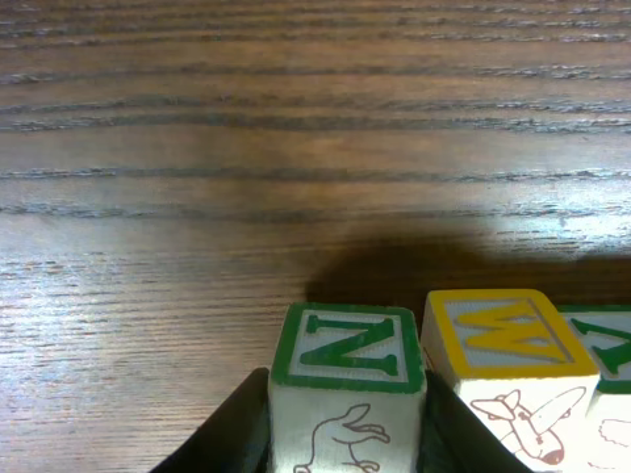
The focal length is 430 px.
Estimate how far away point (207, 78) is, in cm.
8.2
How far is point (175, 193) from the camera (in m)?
0.093
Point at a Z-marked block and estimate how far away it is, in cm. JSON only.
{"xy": [349, 376], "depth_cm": 7.8}
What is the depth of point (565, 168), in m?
0.093
